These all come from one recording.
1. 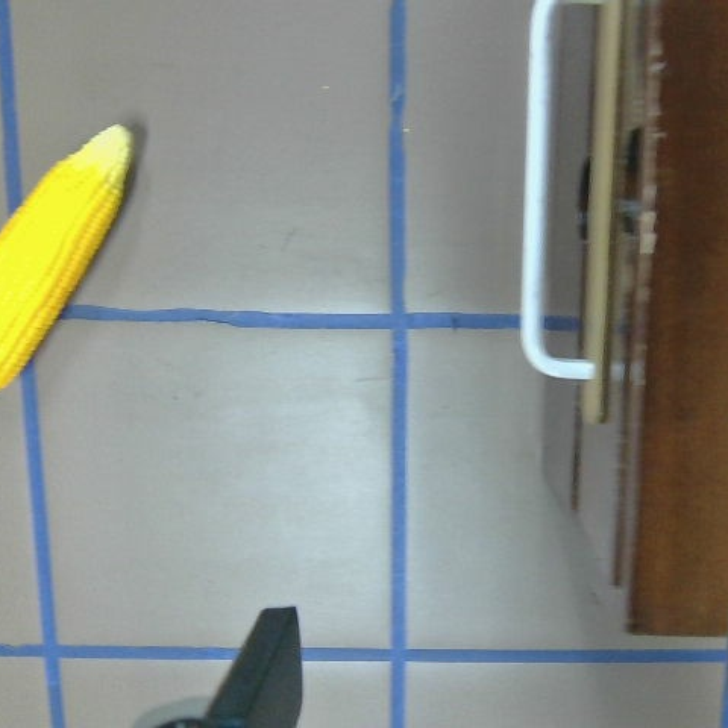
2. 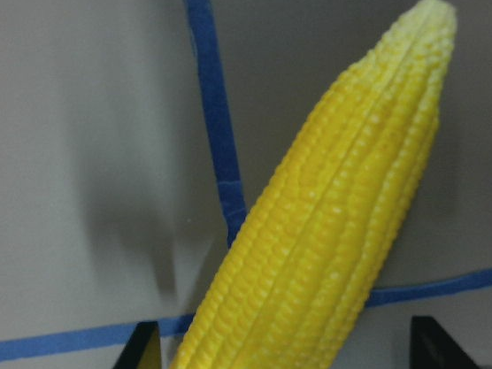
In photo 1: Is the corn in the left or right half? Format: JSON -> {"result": "left"}
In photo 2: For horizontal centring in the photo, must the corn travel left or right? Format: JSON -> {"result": "left"}
